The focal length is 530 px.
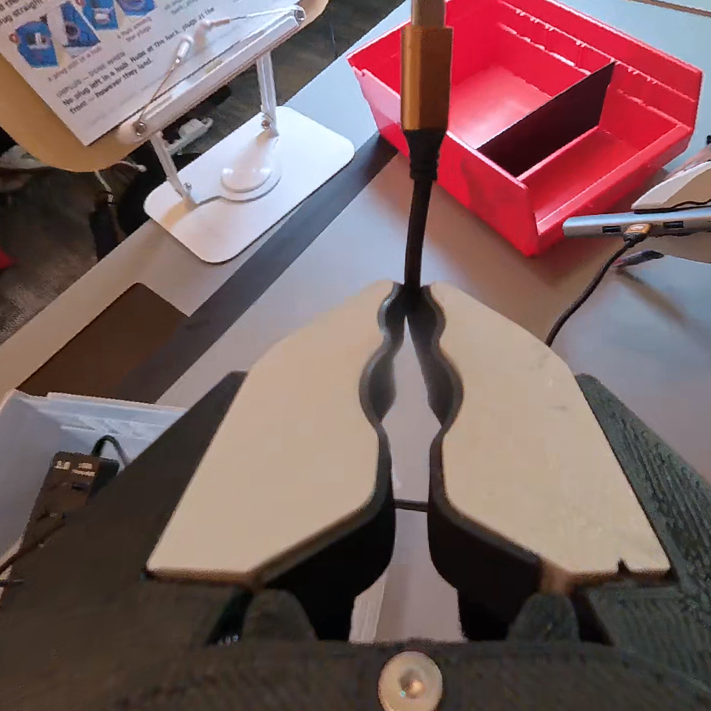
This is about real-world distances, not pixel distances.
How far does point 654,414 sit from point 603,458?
1.273ft

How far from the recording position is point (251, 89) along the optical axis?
1.956 metres

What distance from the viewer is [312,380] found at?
95mm

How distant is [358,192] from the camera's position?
597mm

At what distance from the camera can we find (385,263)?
540mm

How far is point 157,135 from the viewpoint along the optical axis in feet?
1.702

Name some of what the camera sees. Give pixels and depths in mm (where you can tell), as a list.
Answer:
- red bin (589,170)
- grey hub (647,222): 344 mm

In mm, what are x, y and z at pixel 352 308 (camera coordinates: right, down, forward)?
(0, -10, 114)

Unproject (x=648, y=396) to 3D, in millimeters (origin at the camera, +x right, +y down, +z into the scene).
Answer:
(241, 33, 414)

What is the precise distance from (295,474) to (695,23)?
2.680ft

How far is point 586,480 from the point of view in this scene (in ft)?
0.242

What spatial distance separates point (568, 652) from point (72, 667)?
5.0 cm

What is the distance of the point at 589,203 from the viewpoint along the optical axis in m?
0.457

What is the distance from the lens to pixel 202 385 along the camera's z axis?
20.49 inches
